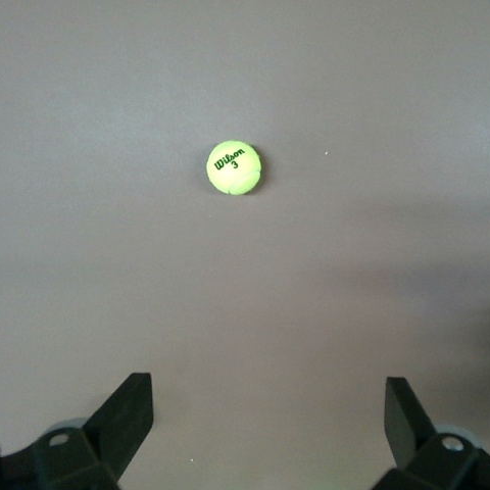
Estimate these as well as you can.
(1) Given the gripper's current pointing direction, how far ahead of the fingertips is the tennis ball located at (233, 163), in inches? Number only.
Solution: 13.1
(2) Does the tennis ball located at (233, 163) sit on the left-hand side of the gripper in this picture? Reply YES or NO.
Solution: YES.
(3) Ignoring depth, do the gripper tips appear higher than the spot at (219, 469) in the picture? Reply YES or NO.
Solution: YES.
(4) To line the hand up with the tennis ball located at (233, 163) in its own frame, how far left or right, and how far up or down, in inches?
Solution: left 2.6, up 5.4
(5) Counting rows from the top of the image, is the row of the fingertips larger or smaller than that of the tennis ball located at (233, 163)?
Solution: Larger.
